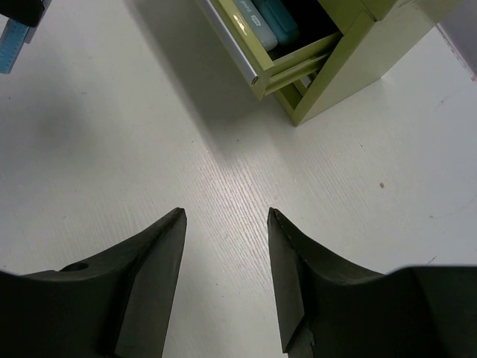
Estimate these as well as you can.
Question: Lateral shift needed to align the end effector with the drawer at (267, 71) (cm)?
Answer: Around 2.7 cm right.

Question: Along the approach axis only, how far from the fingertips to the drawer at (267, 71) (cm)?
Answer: Still 12.1 cm.

